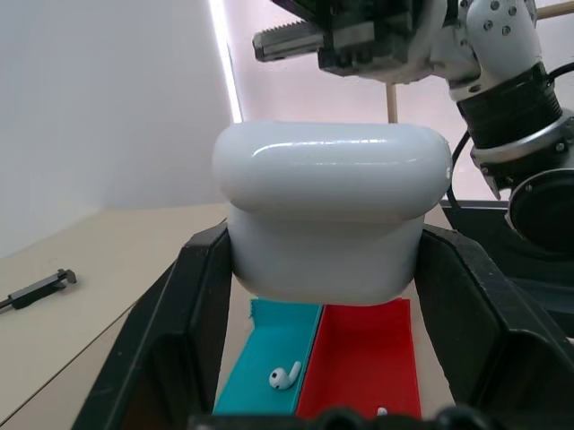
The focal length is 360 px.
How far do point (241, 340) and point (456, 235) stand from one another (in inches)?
10.58

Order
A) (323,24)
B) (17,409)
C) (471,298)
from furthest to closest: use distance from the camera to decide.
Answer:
1. (17,409)
2. (323,24)
3. (471,298)

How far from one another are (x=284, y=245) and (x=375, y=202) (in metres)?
0.026

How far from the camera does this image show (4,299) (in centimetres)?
45.9

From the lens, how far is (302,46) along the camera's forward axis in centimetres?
16.1

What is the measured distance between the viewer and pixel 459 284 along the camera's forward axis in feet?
0.237

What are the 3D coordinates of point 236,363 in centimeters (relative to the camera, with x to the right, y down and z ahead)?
(-4.2, 11.9, 29.2)

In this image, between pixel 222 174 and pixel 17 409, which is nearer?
pixel 222 174

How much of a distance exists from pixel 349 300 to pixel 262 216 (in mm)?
34

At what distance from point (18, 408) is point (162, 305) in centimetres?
31.5

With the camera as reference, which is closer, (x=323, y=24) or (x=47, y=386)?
(x=323, y=24)

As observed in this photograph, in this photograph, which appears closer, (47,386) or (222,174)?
(222,174)

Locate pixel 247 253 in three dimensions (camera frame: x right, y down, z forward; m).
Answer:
(-0.010, 0.008, 0.090)

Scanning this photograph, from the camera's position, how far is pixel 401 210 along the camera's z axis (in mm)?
74

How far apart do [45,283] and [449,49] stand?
51.6 centimetres

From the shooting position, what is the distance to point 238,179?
0.074 meters

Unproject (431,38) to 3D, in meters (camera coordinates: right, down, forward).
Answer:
(0.071, -0.090, 0.171)

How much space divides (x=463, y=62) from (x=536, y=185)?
3.78 inches

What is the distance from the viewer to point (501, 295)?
64 mm

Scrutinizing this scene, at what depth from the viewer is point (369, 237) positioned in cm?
8.6

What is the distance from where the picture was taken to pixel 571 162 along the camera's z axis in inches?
9.15

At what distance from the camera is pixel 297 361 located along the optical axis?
28.3 cm

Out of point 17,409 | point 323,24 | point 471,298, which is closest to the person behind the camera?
point 471,298
